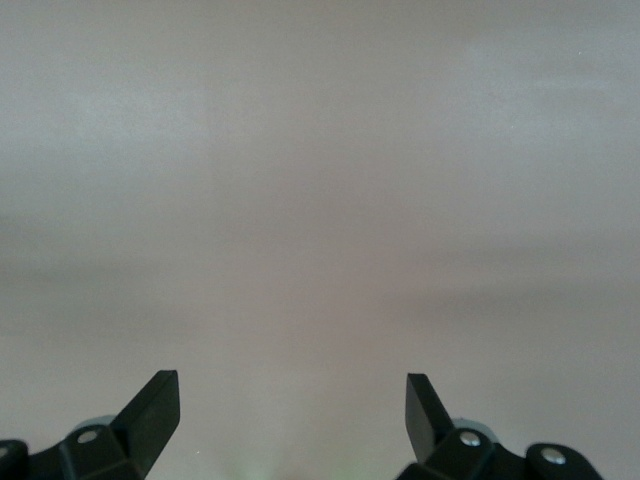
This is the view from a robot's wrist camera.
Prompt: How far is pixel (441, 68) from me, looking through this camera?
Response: 0.521 m

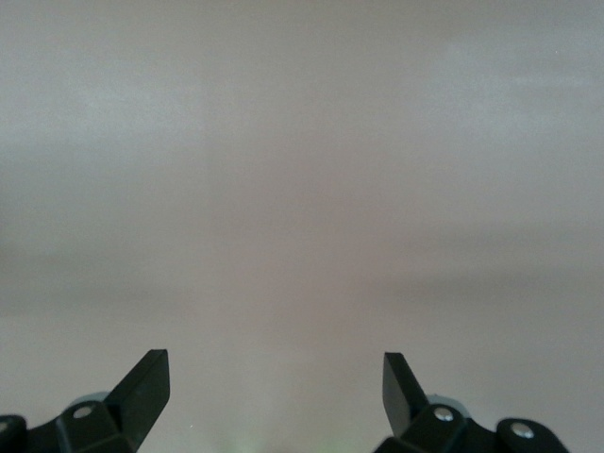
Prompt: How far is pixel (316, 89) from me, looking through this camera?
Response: 0.528 m

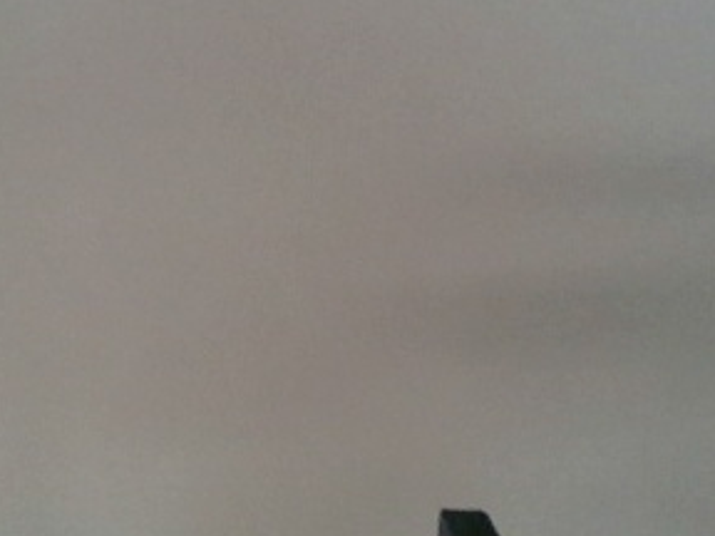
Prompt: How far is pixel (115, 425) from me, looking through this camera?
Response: 0.588 m

